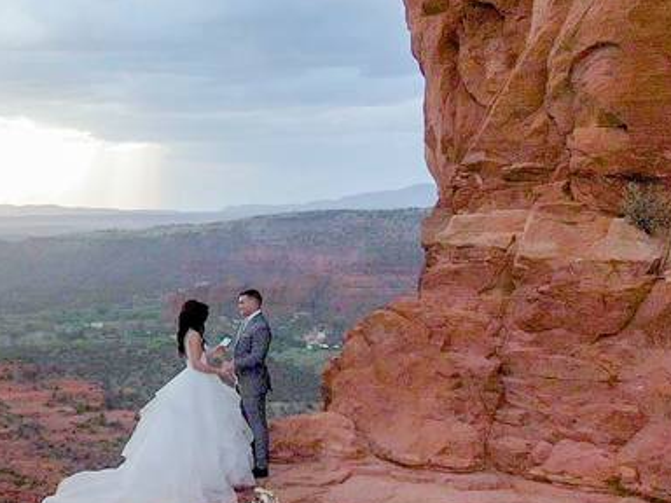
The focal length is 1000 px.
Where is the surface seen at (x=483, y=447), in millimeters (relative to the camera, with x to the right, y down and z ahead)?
(1609, 2198, 11819)

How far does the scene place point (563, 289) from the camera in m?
11.6

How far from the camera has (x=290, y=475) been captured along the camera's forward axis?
12.0m

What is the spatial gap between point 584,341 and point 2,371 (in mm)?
43158

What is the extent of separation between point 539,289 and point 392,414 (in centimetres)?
242

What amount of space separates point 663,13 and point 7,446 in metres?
34.0

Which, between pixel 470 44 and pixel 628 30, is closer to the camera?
pixel 628 30

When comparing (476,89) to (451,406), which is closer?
(451,406)

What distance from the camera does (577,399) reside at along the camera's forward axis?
11397 millimetres

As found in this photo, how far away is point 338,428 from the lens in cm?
1291

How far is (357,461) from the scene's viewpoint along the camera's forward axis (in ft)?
40.5

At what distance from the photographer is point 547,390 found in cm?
1157

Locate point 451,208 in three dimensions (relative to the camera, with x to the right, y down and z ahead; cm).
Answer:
(148, -58, 1348)

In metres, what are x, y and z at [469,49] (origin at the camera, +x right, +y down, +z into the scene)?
(1.95, -3.03, 15.27)

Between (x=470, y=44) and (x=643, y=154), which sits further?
(x=470, y=44)

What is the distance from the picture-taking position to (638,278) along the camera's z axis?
11158 millimetres

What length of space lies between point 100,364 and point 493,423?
56888mm

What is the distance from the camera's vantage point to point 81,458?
37.8 meters

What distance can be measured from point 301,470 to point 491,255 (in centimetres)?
344

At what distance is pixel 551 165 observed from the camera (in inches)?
478

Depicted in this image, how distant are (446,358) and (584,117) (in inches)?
127
